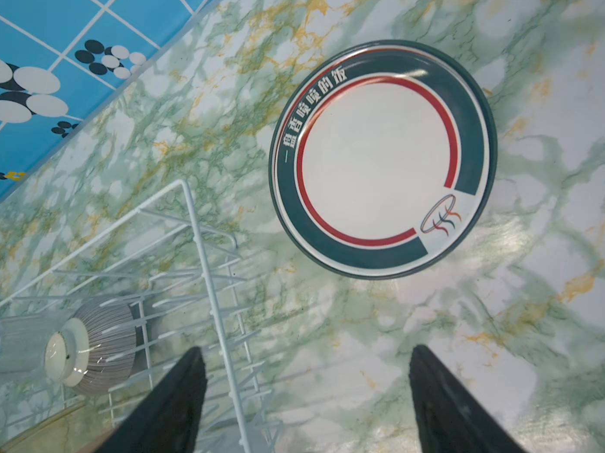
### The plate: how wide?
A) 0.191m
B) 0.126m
A)

